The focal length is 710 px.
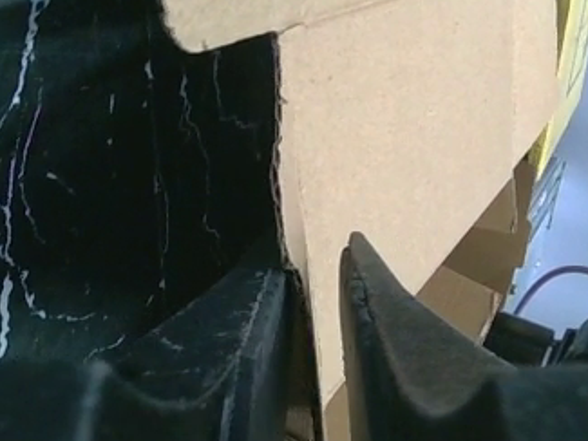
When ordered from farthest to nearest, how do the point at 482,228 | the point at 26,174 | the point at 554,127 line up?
1. the point at 554,127
2. the point at 482,228
3. the point at 26,174

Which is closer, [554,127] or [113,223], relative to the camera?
[113,223]

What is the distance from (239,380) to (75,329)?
101 millimetres

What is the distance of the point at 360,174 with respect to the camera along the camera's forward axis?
6.97 inches

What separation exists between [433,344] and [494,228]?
0.261 meters

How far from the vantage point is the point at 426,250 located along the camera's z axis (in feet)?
0.734

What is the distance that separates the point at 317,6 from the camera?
0.476 feet

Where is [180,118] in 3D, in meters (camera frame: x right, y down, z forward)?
(-0.028, -0.025, 0.172)

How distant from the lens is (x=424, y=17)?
0.641 feet

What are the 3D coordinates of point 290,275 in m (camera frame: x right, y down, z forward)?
(-0.001, 0.010, 0.128)

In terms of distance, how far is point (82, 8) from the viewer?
0.443 feet

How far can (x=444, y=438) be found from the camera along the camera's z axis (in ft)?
0.148

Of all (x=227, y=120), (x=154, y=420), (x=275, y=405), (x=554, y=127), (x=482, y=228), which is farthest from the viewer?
(x=554, y=127)

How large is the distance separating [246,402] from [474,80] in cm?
19.4

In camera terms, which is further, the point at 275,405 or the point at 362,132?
the point at 362,132

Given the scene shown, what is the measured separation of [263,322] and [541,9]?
264mm

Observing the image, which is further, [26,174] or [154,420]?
[26,174]

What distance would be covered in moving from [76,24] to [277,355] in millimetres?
74

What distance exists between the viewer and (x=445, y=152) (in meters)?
0.229

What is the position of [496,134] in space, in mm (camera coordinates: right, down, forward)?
(80, -34, 274)

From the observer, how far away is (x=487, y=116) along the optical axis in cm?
26.1

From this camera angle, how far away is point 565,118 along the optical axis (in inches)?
25.60
